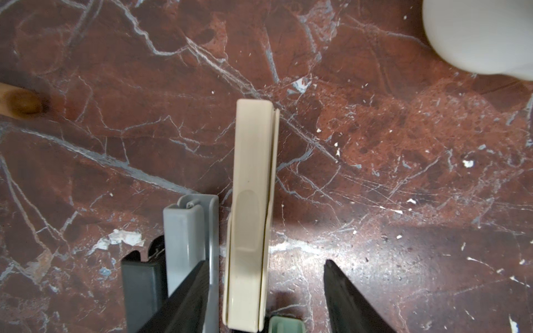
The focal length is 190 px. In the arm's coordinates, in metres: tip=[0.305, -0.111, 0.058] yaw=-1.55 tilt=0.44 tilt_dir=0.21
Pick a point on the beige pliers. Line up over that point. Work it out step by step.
Beige pliers: pixel (253, 201)
Going straight down, the gripper lands at: (268, 253)
Offset right in the image ≈ -0.007 m
Offset up in the image ≈ 0.030 m
Image right, in the arm's axes = (cos(yaw), sin(yaw)) = (cos(-1.55), sin(-1.55)) = (0.021, -1.000)
Image up, in the arm's axes = (-sin(yaw), cos(yaw)) = (1.000, 0.021)
Move = offset right × image right + offset up × image up = -0.007 × (0.021, -1.000) + 0.030 × (1.000, 0.021) = (0.030, 0.008) m
Goal = tip + move = (0.305, -0.111) + (0.030, 0.008) = (0.335, -0.103) m
Distance to move = √(0.030² + 0.008²) = 0.031 m
Lined up already (within 0.02 m)? 0.031 ≥ 0.02, so no
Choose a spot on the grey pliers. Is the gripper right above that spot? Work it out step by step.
Grey pliers: pixel (185, 245)
Going straight down, the gripper lands at: (268, 253)
Offset right in the image ≈ -0.050 m
Offset up in the image ≈ 0.005 m
Image right, in the arm's axes = (cos(yaw), sin(yaw)) = (cos(-1.55), sin(-1.55)) = (0.021, -1.000)
Image up, in the arm's axes = (-sin(yaw), cos(yaw)) = (1.000, 0.021)
Move = offset right × image right + offset up × image up = -0.050 × (0.021, -1.000) + 0.005 × (1.000, 0.021) = (0.004, 0.050) m
Goal = tip + move = (0.305, -0.111) + (0.004, 0.050) = (0.309, -0.061) m
Distance to move = √(0.004² + 0.050²) = 0.050 m
Lined up (within 0.02 m)? 0.050 ≥ 0.02, so no
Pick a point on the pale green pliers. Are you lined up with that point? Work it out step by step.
Pale green pliers: pixel (285, 323)
Going straight down, the gripper lands at: (268, 253)
Offset right in the image ≈ 0.011 m
Offset up in the image ≈ -0.068 m
Image right, in the arm's axes = (cos(yaw), sin(yaw)) = (cos(-1.55), sin(-1.55)) = (0.021, -1.000)
Image up, in the arm's axes = (-sin(yaw), cos(yaw)) = (1.000, 0.021)
Move = offset right × image right + offset up × image up = 0.011 × (0.021, -1.000) + (-0.068) × (1.000, 0.021) = (-0.068, -0.012) m
Goal = tip + move = (0.305, -0.111) + (-0.068, -0.012) = (0.237, -0.123) m
Distance to move = √((-0.068)² + (-0.012)²) = 0.069 m
Lined up (within 0.02 m)? 0.069 ≥ 0.02, so no
